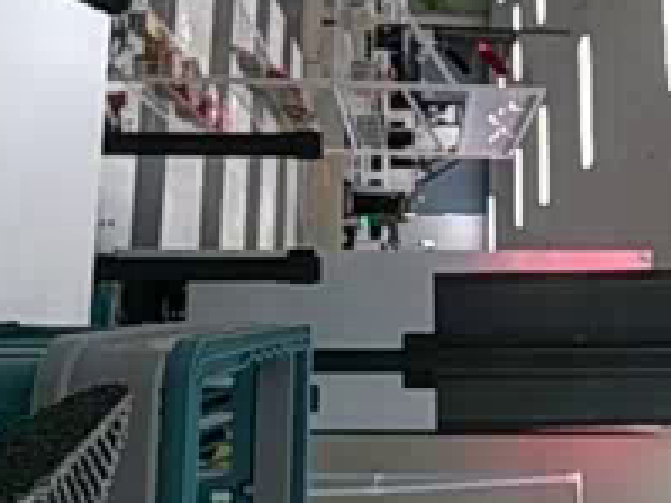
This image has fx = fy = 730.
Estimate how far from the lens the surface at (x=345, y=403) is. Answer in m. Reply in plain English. Looks like 2.30 meters.
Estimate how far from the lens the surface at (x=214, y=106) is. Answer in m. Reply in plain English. Looks like 2.28 meters.
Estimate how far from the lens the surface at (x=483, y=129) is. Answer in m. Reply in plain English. Looks like 2.17 meters.
